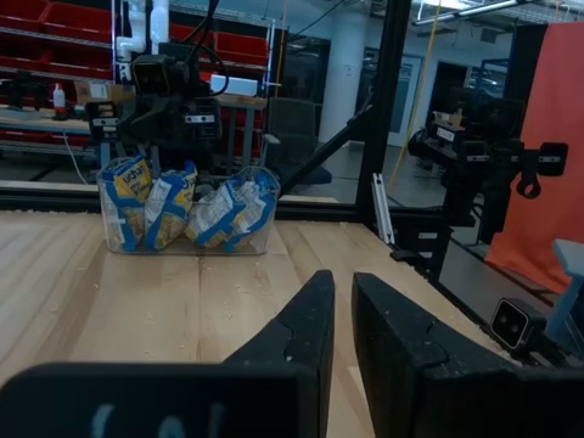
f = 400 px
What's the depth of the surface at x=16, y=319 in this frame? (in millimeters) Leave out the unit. 404
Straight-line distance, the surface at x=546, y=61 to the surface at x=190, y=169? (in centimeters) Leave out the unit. 259.8
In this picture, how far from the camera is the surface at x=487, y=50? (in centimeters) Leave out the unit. 464.7
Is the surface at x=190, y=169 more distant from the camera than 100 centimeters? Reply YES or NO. NO
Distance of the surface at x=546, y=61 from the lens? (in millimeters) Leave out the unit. 2309
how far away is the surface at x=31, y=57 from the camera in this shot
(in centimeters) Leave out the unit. 370.4
